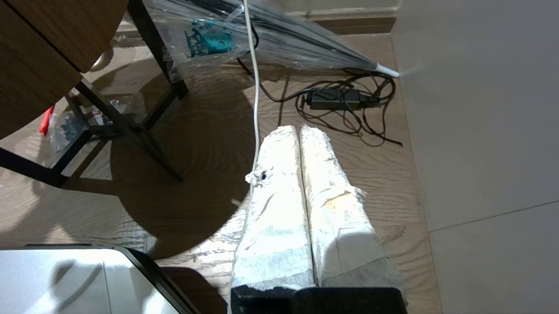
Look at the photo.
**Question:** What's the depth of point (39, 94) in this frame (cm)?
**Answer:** Roughly 28.8 cm.

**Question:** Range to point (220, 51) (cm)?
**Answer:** It's roughly 82.2 cm from the lens.

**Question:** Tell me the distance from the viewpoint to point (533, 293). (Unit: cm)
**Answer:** 42.0 cm from the camera.

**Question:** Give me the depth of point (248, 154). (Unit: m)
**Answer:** Maybe 0.836 m.

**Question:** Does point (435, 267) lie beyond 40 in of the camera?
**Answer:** no

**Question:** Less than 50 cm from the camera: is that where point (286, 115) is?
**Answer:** no

